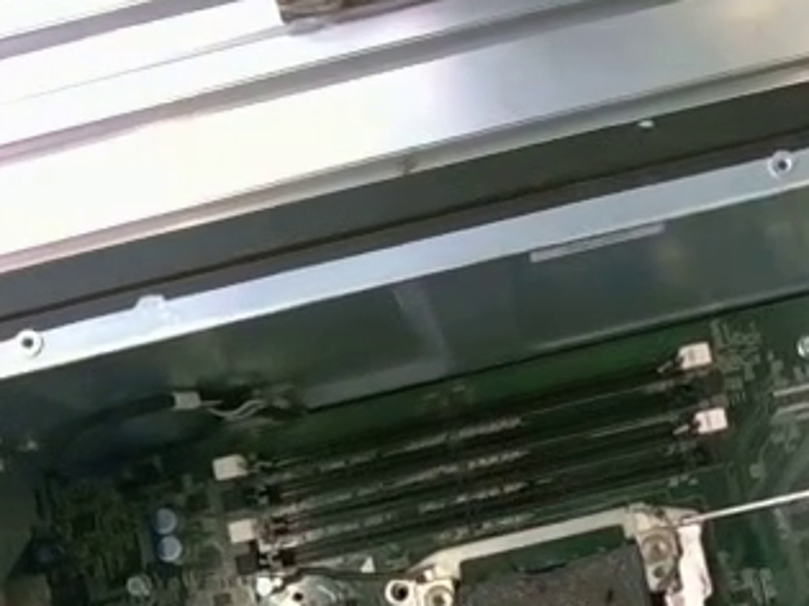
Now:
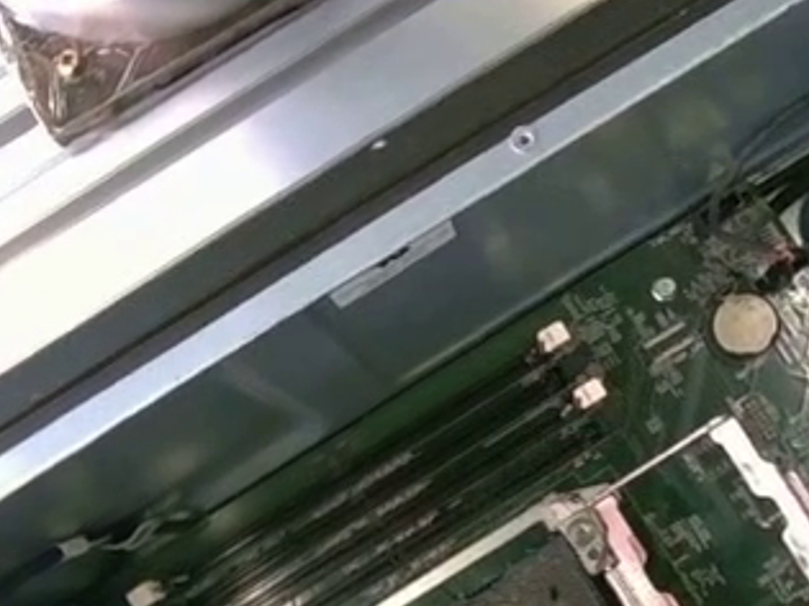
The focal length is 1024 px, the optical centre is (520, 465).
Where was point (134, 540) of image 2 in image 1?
[238, 413]
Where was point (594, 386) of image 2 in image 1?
[718, 415]
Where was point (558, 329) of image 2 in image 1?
[702, 351]
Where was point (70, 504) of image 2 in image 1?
[198, 359]
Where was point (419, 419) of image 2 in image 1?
[538, 390]
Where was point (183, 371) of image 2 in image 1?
[392, 273]
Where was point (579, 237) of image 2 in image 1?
[757, 270]
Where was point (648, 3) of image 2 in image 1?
out of view
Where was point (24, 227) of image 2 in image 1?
[222, 85]
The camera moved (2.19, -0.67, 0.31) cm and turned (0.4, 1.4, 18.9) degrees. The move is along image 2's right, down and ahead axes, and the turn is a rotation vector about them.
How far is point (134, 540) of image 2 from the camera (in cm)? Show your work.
Same point in image 1: (238, 413)
Lens distortion: small
With the camera's turn undone = (238, 413) rotated by (-0.4, -1.4, -18.9) degrees = (211, 519)
Disparity in x = 211 - 134 = 77 px
Pixels from centre = 211 - 520 = -309 px
Depth = (focal length × move right - pixels from centre × move ahead) / disparity = (1024 × 2.19 - (-309) × 0.31) / 77 = (2242.56 - (-95.79)) / 77 = 2338.35 / 77 = 30.4 cm
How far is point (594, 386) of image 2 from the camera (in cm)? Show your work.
Same point in image 1: (718, 415)
Lens distortion: small
With the camera's turn undone = (718, 415) rotated by (-0.4, -1.4, -18.9) degrees = (667, 365)
Disparity in x = 667 - 594 = 73 px
Pixels from centre = 667 - 520 = 147 px
Depth = (focal length × move right - pixels from centre × move ahead) / disparity = (1024 × 2.19 - 147 × 0.31) / 73 = (2242.56 - 45.57) / 73 = 2196.99 / 73 = 30.1 cm
